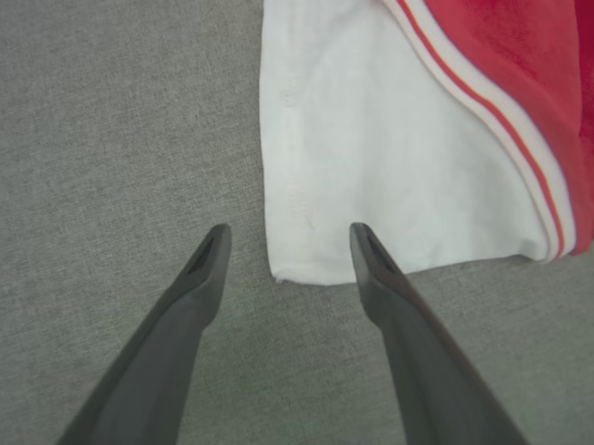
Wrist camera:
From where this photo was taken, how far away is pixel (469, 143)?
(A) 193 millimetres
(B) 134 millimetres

B

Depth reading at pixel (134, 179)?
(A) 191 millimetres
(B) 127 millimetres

B

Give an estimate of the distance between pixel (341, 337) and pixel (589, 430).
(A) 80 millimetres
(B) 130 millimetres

B

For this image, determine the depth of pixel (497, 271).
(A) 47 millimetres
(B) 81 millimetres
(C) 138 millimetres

C

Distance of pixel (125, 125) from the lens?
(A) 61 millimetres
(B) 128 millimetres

B

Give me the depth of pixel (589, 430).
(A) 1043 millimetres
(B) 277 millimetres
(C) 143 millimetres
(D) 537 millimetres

C

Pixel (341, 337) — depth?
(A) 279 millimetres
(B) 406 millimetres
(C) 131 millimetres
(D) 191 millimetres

C

